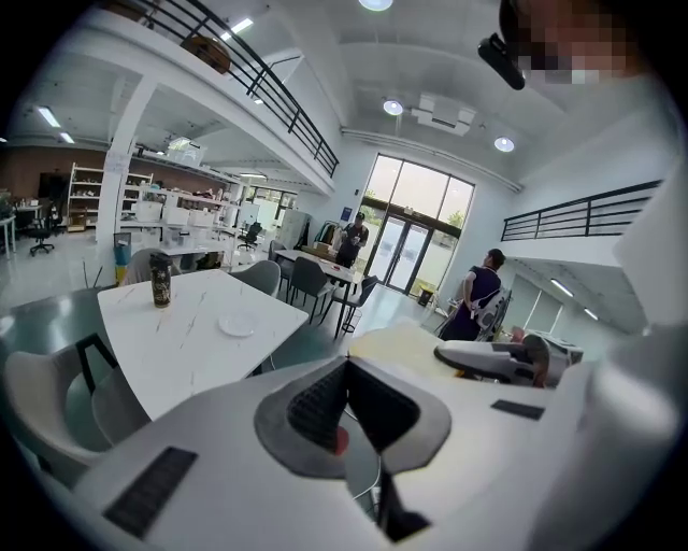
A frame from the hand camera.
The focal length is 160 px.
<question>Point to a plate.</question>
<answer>(238, 325)</answer>
